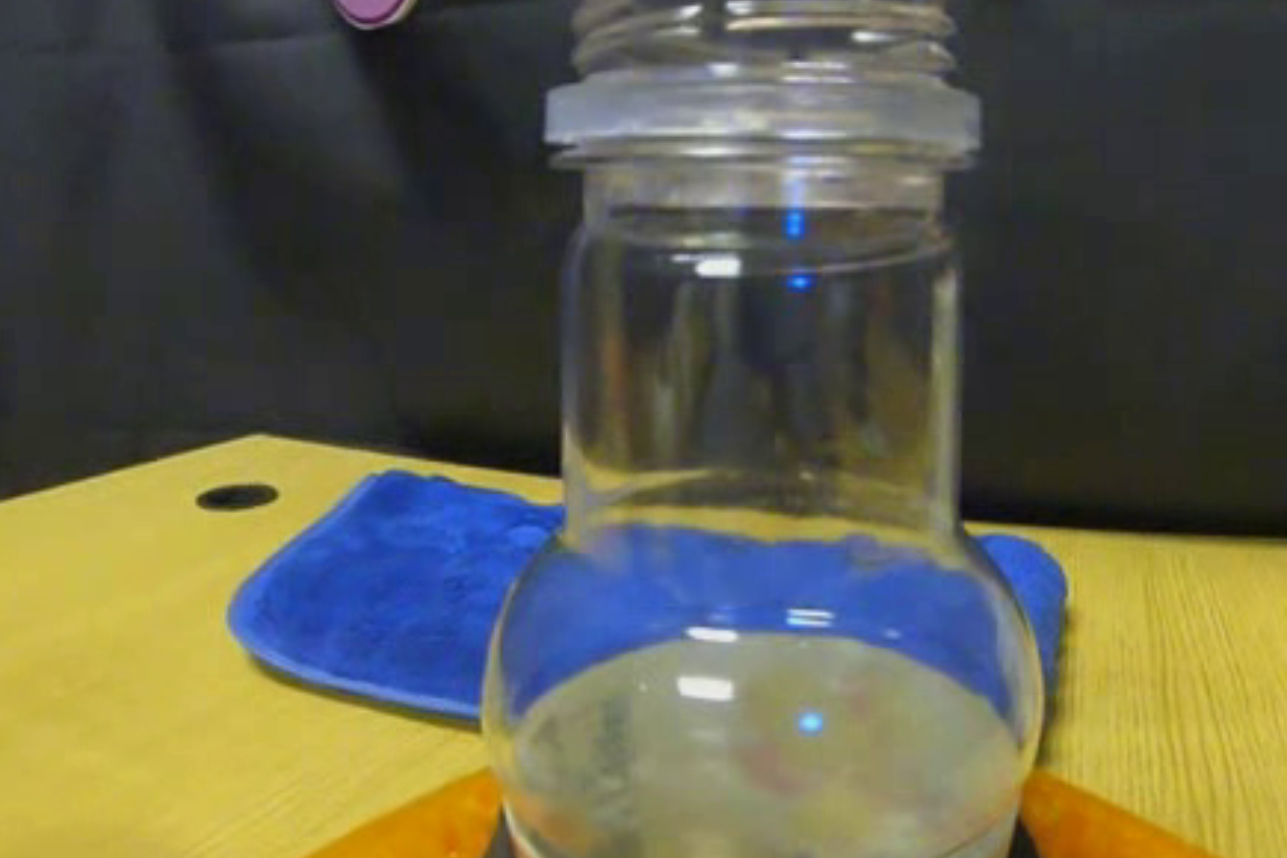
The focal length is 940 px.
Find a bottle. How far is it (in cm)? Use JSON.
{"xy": [767, 655], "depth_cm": 8.8}
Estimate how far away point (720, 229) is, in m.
0.085
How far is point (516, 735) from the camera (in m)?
0.093
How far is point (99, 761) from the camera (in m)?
0.237
